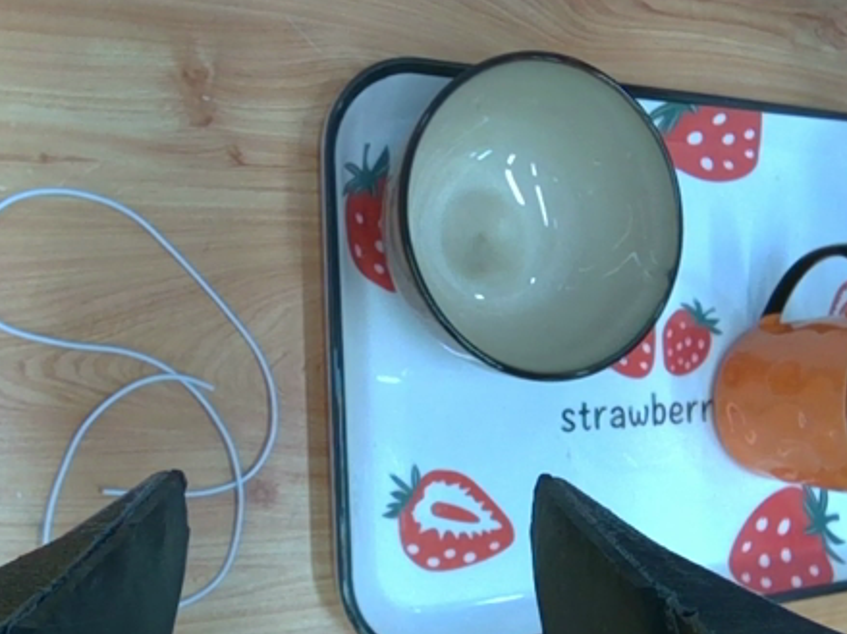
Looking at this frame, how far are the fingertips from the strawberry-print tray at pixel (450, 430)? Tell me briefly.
Distance from the fingertips to the strawberry-print tray: 0.240 m.
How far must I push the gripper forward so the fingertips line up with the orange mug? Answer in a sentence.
Looking down the gripper's axis, the fingertips are behind the orange mug by 0.150 m.
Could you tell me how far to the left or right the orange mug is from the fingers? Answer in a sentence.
The side-to-side move that centers the gripper on the orange mug is 0.209 m to the right.
